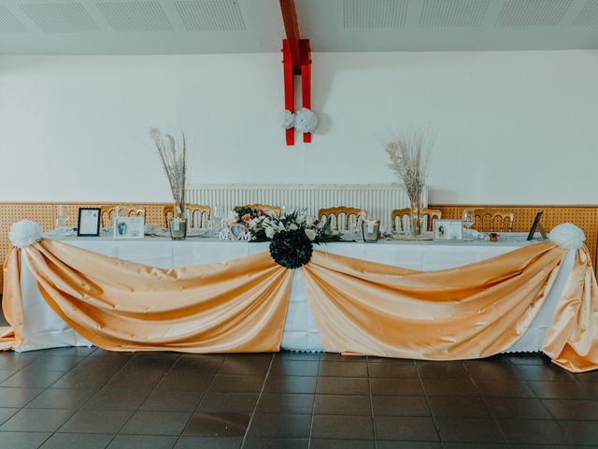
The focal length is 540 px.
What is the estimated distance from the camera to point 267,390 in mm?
3160

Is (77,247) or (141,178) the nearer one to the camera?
(77,247)

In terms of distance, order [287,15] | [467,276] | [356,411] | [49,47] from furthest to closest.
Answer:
1. [49,47]
2. [287,15]
3. [467,276]
4. [356,411]

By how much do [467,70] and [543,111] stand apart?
965 mm

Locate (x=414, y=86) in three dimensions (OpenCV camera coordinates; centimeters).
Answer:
(132, -158, 612)

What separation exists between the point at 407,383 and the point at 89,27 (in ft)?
15.7

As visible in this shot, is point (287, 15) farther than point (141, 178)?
No

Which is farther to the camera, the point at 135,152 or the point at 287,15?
the point at 135,152

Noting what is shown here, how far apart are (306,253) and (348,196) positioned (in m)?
2.58

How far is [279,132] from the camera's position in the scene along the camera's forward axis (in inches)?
246

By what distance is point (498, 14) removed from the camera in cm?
525

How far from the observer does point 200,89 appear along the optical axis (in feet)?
20.6

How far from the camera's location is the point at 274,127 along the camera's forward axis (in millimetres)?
6254

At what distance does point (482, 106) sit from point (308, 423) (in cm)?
456

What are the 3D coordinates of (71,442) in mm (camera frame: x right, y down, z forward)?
(-1091, 1046, 2566)

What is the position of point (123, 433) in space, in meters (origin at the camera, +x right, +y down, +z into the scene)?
(-0.87, 1.04, 2.66)

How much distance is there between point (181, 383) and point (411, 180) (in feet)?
7.50

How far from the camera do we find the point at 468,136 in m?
6.11

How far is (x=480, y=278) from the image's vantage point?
3602 millimetres

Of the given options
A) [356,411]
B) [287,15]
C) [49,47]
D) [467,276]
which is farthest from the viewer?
[49,47]

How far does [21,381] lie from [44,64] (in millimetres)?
4346

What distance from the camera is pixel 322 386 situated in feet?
10.5

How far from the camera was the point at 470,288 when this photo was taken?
3621 mm
